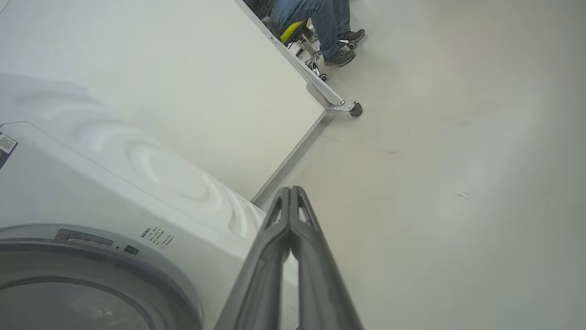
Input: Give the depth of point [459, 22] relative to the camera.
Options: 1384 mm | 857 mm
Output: 857 mm
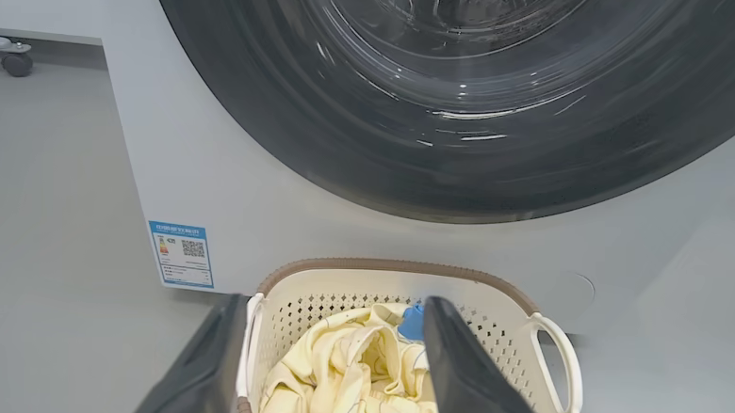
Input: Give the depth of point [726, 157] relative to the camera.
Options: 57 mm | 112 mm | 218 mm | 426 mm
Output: 426 mm
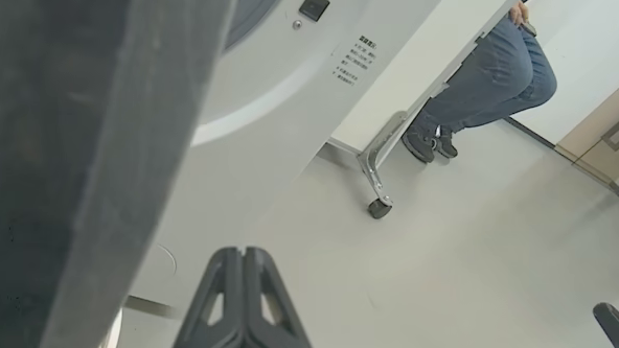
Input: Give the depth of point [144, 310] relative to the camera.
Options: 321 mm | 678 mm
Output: 678 mm
